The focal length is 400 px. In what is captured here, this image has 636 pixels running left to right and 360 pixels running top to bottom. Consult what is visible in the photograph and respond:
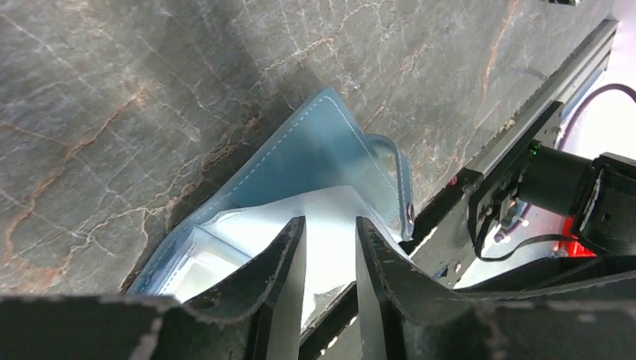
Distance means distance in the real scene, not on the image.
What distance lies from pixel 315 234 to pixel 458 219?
0.745 ft

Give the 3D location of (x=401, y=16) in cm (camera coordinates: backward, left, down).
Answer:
(-20.0, -4.3, -8.4)

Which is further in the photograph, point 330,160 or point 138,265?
point 330,160

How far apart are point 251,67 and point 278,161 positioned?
0.037m

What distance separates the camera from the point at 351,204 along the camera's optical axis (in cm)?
15.5

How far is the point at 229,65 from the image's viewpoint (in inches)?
5.64

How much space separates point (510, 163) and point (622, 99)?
37.2 centimetres

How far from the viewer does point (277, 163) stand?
15.3 cm

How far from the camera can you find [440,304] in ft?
0.225

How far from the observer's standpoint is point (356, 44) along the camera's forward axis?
0.185 metres

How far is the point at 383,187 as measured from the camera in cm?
18.6

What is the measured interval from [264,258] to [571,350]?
7.9 cm

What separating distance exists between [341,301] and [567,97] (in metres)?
0.400

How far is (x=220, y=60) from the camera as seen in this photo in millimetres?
140

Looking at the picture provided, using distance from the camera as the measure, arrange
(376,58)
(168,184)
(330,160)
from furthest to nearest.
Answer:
(376,58)
(330,160)
(168,184)

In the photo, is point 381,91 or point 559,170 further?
point 559,170

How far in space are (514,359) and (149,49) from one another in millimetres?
127

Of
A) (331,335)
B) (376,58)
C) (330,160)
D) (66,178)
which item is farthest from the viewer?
(331,335)

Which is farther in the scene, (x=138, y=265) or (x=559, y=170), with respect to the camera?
(x=559, y=170)

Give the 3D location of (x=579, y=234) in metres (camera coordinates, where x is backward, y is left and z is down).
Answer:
(-0.355, -0.244, 0.051)

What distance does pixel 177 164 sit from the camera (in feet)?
0.470

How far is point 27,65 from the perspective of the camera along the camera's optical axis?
0.341 ft

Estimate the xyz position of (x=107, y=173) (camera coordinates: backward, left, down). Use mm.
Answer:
(-128, 67, -2)
